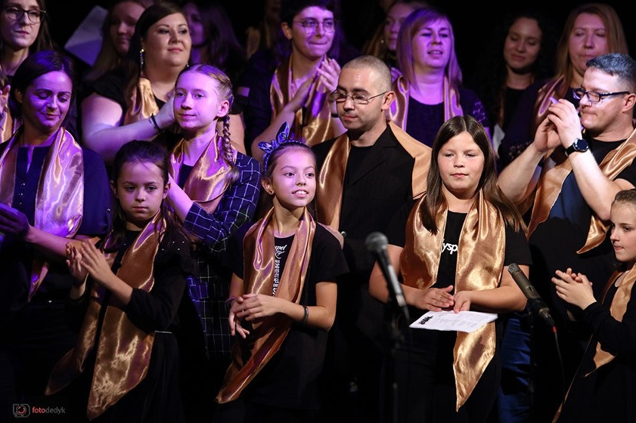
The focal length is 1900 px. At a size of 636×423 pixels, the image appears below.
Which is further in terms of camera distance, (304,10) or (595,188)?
(304,10)

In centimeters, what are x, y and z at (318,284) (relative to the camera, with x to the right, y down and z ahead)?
(0, 30, 791)

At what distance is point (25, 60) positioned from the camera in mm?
8876

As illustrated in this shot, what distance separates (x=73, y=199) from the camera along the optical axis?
28.2 ft

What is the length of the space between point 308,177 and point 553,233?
126 centimetres

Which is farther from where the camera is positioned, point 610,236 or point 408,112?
point 408,112

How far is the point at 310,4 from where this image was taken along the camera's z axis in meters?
10.4

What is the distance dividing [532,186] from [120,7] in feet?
9.72

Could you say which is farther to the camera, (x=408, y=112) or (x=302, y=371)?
(x=408, y=112)

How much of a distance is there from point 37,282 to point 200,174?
3.10 ft

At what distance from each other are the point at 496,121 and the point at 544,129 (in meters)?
3.03

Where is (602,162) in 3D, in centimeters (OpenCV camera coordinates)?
(129, -22, 861)

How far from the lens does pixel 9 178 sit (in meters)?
8.52

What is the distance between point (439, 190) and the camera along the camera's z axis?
26.1 ft

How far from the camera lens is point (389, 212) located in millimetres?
8929

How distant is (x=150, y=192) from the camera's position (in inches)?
318

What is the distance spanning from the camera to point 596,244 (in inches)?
328

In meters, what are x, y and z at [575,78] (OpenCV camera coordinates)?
(1.36, -0.70, 10.04)

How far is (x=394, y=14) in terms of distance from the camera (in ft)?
38.2

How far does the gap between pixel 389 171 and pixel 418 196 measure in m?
0.45

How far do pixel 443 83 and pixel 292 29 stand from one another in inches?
34.8
